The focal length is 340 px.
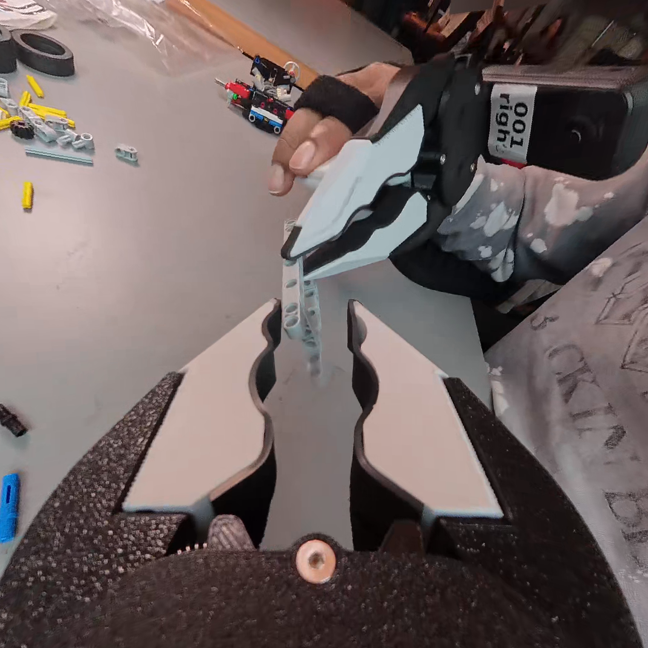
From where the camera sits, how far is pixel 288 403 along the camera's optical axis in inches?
8.45

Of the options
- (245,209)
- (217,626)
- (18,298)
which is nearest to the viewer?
(217,626)

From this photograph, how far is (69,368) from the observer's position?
16.9 cm

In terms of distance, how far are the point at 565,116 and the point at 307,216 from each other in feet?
0.461

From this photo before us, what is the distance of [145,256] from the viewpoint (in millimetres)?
234

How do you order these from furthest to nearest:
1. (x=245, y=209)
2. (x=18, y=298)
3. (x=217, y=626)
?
1. (x=245, y=209)
2. (x=18, y=298)
3. (x=217, y=626)

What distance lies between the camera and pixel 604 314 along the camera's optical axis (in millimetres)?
270

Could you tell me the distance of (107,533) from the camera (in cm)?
5.6

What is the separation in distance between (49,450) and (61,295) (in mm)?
89

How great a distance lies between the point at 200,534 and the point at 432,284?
359mm

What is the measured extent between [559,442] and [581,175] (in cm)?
18.0

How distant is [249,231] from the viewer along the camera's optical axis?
0.303m

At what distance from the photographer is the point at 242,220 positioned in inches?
12.13

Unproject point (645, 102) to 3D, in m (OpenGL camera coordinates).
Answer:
(0.138, 0.095, -0.156)

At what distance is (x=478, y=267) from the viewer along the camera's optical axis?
0.427m

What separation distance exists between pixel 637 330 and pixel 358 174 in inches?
9.11

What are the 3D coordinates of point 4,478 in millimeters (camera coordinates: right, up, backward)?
(-125, -60, -129)

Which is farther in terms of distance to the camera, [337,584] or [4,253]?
[4,253]

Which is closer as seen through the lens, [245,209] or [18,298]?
[18,298]

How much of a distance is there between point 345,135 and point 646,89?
0.427ft

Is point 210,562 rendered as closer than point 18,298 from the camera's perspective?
Yes

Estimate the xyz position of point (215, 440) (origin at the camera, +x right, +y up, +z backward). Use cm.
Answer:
(-2.4, -2.6, -7.4)

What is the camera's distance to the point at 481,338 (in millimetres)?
420
